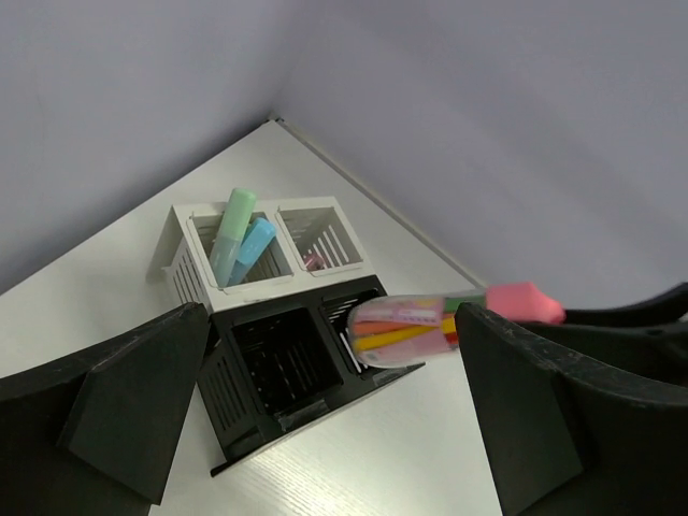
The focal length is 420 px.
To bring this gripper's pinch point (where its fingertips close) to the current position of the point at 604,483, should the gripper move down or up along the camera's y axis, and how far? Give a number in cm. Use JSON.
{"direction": "down", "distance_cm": 1.9}

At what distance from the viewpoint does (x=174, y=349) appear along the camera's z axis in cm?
12.3

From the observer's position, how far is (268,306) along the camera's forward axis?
1.176ft

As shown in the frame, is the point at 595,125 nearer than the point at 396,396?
No

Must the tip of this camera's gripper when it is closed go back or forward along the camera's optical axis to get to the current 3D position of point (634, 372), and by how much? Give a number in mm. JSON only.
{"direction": "forward", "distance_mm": 62}

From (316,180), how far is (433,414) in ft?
1.327

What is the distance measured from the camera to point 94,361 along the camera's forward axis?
90mm

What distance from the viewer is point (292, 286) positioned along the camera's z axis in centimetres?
38.5

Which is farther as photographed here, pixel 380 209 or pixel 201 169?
pixel 380 209

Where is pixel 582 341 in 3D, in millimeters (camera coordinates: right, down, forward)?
(125, 41, 222)

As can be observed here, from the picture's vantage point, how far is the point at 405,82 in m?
0.663

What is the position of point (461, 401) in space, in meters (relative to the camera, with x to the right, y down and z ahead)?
(0.162, 0.194, 0.593)

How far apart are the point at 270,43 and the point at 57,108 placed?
1.069 ft

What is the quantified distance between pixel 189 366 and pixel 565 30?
2.083 feet

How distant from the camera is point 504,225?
737 mm

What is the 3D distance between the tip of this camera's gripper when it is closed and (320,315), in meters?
0.235

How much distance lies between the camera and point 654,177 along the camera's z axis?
1.997 feet

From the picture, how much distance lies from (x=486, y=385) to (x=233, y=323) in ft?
0.817

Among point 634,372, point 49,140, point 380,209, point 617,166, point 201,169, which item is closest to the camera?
point 634,372

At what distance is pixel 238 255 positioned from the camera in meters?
0.387

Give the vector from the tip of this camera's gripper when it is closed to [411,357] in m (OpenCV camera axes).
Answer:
(0.048, 0.045, 0.127)

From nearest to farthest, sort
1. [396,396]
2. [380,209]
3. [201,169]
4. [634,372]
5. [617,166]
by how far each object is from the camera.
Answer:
[634,372] < [396,396] < [201,169] < [617,166] < [380,209]

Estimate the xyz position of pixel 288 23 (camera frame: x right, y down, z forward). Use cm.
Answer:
(-7.8, -32.3, 56.0)

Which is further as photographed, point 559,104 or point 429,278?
point 429,278

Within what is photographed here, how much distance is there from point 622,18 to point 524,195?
264 mm

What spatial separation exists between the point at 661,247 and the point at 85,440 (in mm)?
800

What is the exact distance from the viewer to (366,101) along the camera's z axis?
70.3cm
